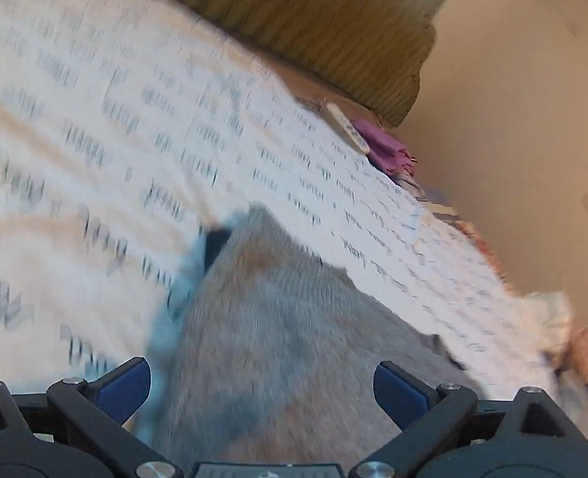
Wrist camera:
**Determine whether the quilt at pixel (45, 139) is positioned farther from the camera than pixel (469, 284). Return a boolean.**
False

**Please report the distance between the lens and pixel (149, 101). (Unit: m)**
0.31m.

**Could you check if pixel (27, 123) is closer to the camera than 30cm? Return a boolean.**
True

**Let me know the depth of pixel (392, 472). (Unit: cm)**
I'd estimate 6cm.

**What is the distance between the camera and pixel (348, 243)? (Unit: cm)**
Its depth is about 41cm.

